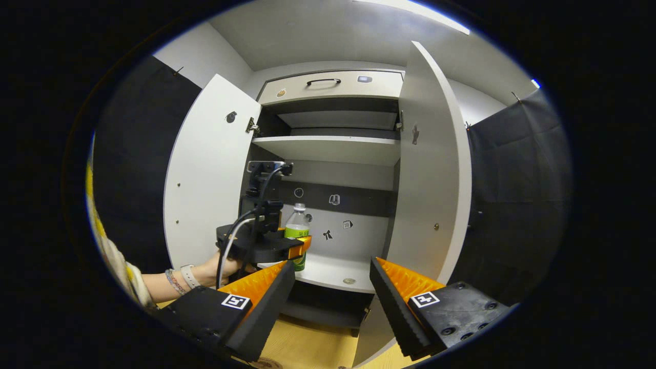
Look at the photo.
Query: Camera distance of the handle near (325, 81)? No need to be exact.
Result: 43 cm
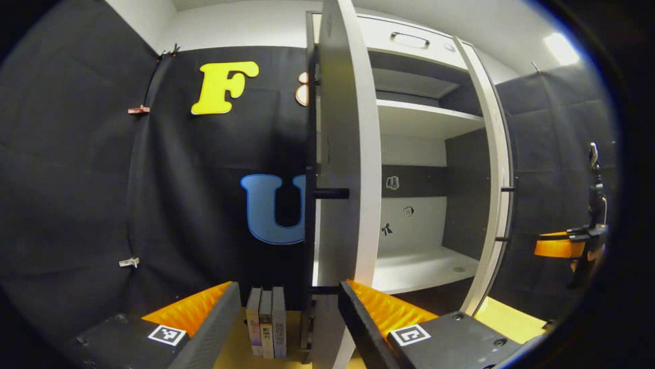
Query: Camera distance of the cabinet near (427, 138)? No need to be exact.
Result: 73 cm
